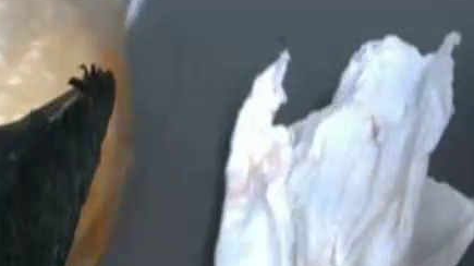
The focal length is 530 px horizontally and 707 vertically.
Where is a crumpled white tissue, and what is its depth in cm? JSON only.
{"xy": [336, 220], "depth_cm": 14.5}
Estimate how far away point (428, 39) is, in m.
0.226
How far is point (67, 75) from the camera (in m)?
0.142
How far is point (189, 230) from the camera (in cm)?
17.0
